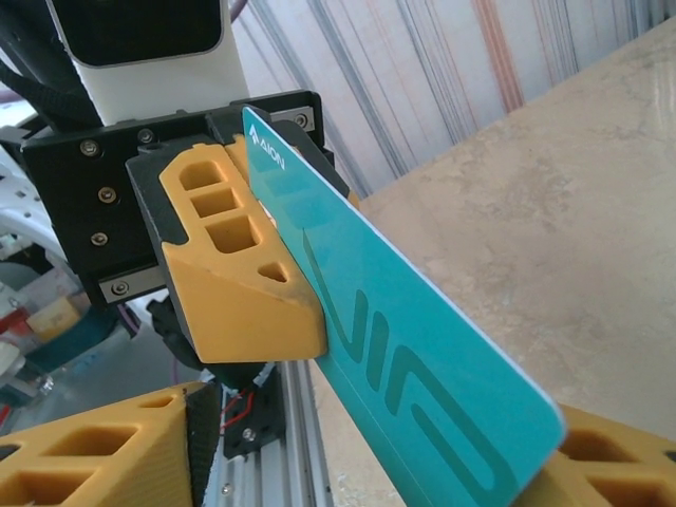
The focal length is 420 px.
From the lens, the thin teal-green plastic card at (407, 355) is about 2.5 inches away.
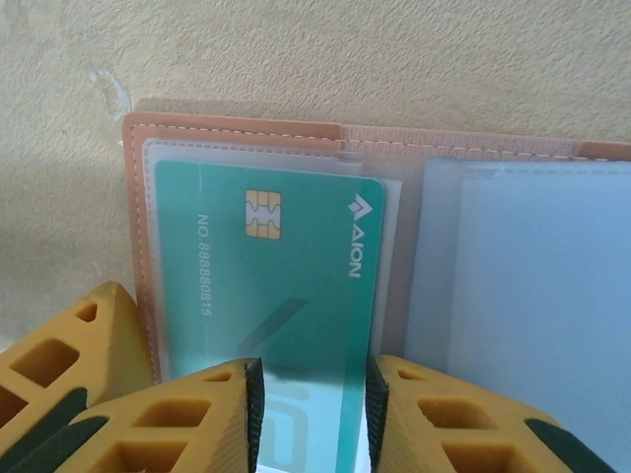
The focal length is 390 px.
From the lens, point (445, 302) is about 3.4 inches away.
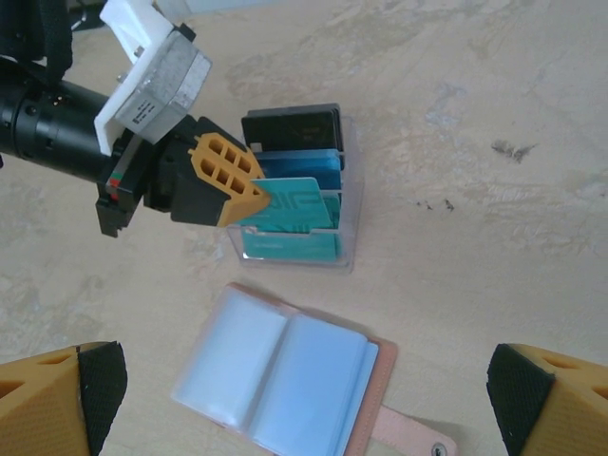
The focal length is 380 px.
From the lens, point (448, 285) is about 11.3 inches away.
